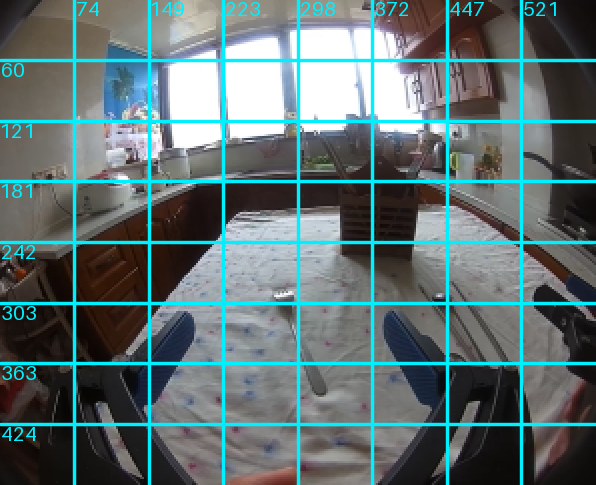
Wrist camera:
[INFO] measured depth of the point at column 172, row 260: 125.2 cm.
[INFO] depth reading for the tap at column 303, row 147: 171.2 cm.
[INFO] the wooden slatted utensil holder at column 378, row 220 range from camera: 38.9 cm.
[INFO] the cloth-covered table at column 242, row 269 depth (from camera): 41.2 cm.
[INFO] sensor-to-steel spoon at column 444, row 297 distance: 25.8 cm.
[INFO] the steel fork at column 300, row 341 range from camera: 24.3 cm.
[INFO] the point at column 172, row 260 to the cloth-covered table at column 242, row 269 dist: 103.3 cm.
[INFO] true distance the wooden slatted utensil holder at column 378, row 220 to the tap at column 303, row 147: 151.1 cm.
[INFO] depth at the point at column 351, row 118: 160.4 cm.
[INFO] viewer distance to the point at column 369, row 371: 19.3 cm.
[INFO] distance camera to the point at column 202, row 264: 44.0 cm.
